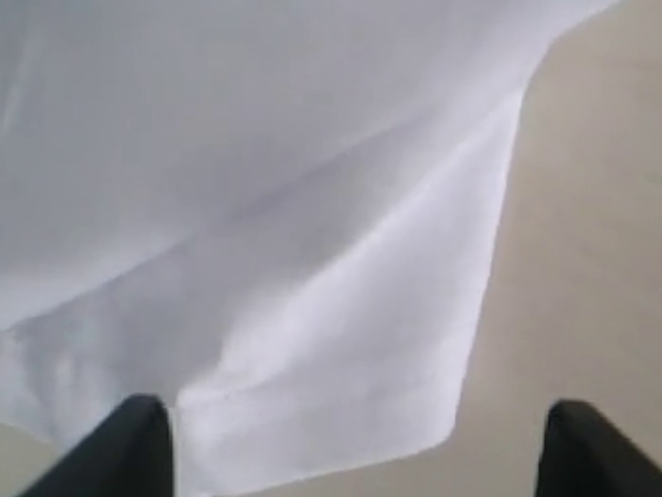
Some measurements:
sideways and up-down TCP shift to the creased white cloth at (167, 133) (cm; count left and up as positive) ... (+4, +2)
the creased white cloth observed depth (cm) ... 19
